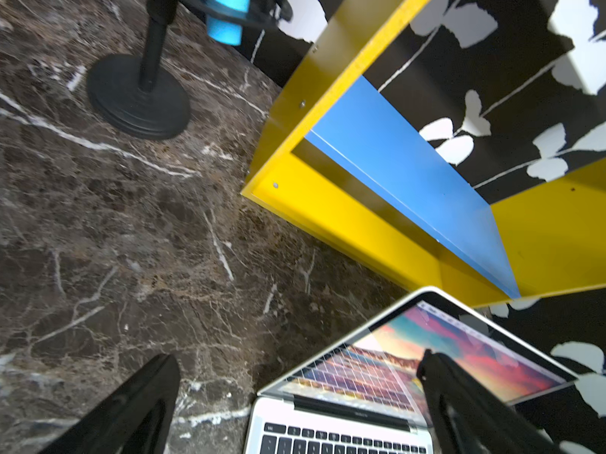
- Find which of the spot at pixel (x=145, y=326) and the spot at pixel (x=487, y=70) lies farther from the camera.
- the spot at pixel (x=487, y=70)
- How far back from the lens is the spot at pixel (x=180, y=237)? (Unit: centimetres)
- about 27.9cm
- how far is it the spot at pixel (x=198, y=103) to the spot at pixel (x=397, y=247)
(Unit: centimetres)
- about 43.4cm
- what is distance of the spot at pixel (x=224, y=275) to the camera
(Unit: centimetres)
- about 29.4cm
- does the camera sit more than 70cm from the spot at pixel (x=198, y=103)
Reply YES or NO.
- NO
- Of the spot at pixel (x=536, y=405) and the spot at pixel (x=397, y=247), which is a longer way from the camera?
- the spot at pixel (x=536, y=405)
